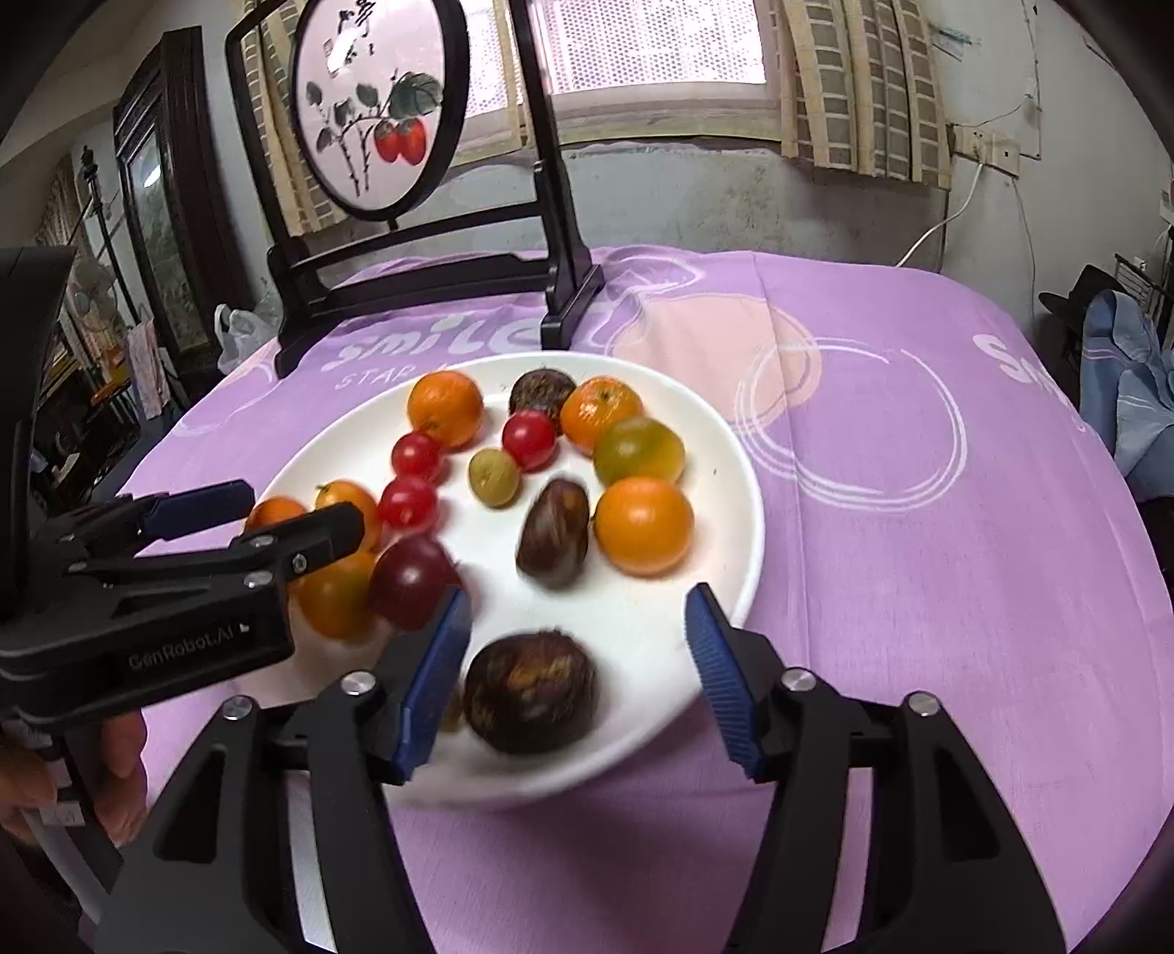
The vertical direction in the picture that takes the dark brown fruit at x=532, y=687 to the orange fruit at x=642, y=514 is up.
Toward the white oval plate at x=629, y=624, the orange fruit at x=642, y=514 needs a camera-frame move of 0.4 cm to the left, 4.1 cm down and 0.2 cm forward.
